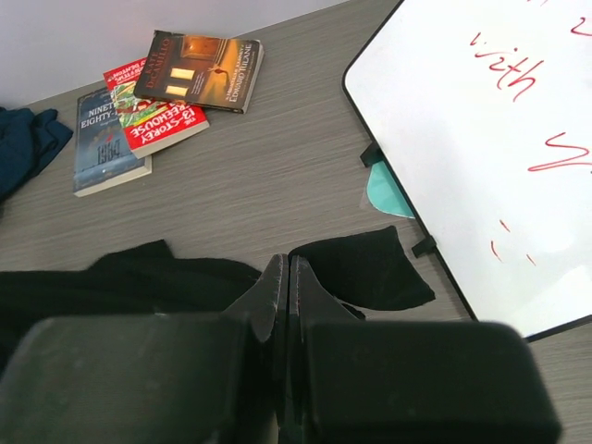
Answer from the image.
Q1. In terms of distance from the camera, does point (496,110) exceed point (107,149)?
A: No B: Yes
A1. A

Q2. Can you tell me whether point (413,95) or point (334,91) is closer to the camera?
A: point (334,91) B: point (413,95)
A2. B

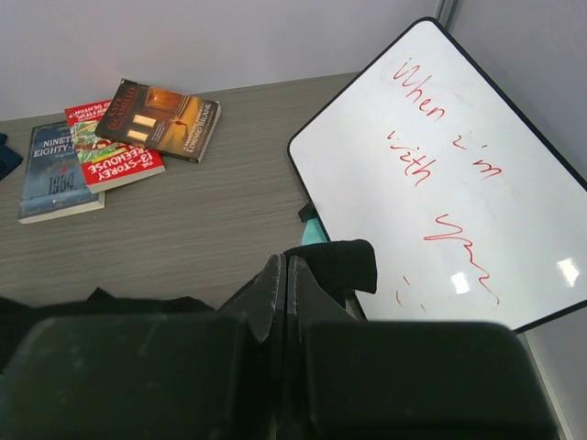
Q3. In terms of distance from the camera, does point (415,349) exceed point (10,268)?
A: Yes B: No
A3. B

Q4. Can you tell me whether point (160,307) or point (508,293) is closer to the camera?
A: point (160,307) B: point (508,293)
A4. B

